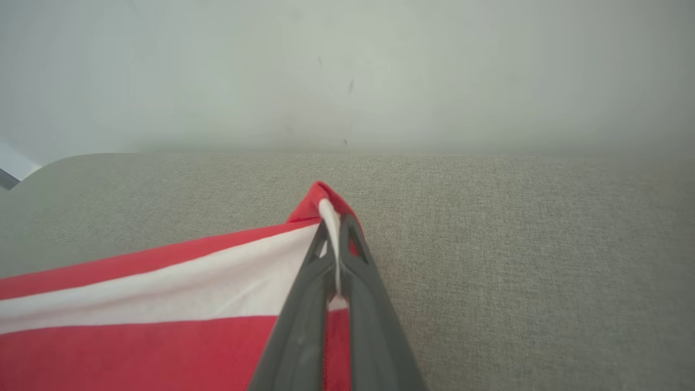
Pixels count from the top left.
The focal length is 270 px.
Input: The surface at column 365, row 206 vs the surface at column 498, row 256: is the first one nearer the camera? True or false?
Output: false
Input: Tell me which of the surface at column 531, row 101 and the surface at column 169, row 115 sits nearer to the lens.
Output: the surface at column 531, row 101
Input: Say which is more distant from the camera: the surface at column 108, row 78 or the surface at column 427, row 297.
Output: the surface at column 108, row 78
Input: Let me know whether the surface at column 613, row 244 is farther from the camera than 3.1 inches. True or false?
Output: true
